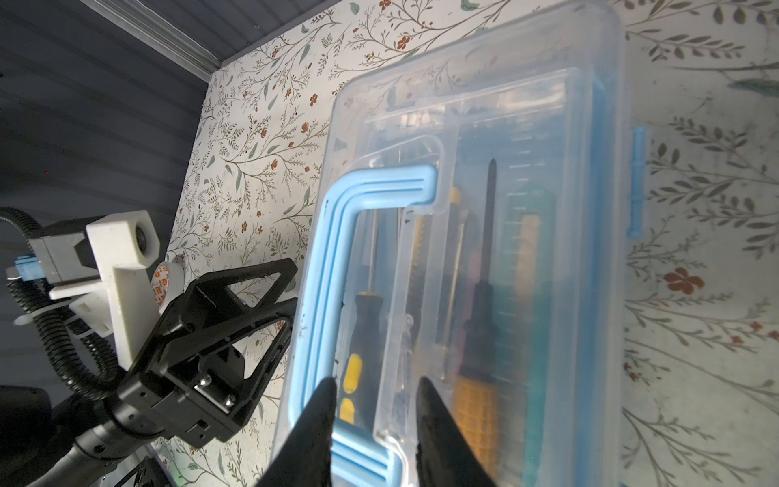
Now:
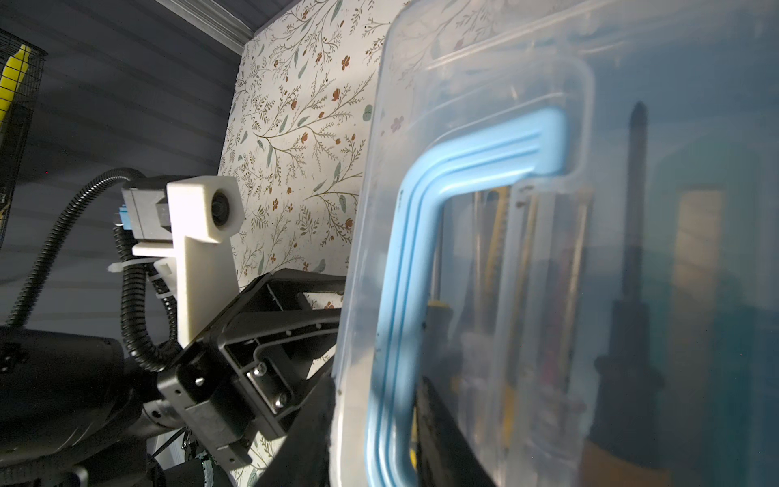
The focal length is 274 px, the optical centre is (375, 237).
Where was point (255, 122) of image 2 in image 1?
[223, 147]
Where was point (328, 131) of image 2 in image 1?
[298, 159]
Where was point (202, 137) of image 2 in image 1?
[164, 160]
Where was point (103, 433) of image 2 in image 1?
moved
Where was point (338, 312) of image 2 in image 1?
moved
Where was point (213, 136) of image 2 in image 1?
[176, 160]
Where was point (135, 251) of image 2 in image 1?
moved
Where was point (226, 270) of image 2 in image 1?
moved
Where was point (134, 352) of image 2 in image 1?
moved
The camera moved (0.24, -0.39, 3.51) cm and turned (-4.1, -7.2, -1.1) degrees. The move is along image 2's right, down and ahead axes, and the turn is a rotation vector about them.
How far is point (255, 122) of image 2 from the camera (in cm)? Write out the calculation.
In image 1: (223, 147)
Lens distortion: small
Without the rotation = (223, 147) rotated by (4.1, 7.2, 1.1) degrees = (264, 128)
Disparity in x = 264 - 255 = 9 px, too small to triangulate
Depth ≈ 51.6 cm
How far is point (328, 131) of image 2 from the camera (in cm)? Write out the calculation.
In image 1: (298, 159)
Lens distortion: small
Without the rotation = (298, 159) rotated by (4.1, 7.2, 1.1) degrees = (334, 139)
Disparity in y = 139 - 131 = 8 px, too small to triangulate
Depth ≈ 35.9 cm
